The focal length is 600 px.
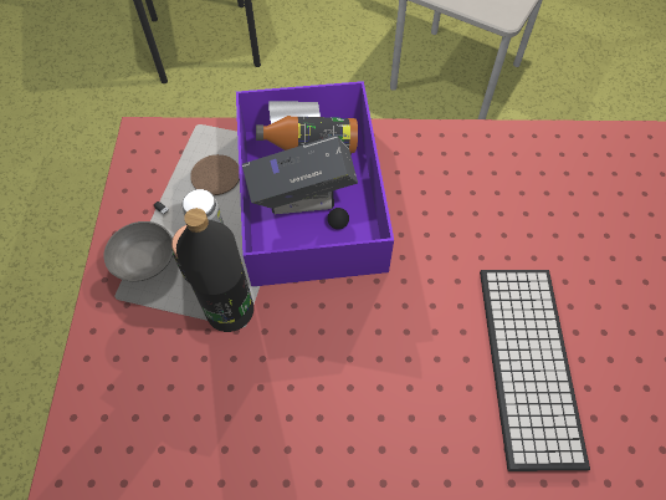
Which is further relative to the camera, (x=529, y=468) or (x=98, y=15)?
(x=98, y=15)

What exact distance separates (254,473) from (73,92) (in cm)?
195.4

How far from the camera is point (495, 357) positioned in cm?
103.4

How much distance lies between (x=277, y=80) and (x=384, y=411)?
1.736 m

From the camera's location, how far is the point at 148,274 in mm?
1125

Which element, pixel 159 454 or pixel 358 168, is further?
pixel 358 168

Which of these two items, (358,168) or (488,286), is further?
(358,168)

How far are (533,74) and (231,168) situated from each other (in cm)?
166.7

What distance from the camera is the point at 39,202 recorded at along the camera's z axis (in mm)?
2125

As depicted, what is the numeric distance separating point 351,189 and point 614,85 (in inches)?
67.20

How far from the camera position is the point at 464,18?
1937 millimetres

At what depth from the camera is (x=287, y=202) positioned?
3.555 ft

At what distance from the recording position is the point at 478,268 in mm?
1137

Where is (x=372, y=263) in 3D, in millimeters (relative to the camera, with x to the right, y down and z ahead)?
(72, 24, 1091)

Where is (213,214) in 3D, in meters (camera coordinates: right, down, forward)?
(-0.220, -0.065, 1.099)

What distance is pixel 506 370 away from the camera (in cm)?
101.9

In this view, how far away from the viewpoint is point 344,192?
1.220m
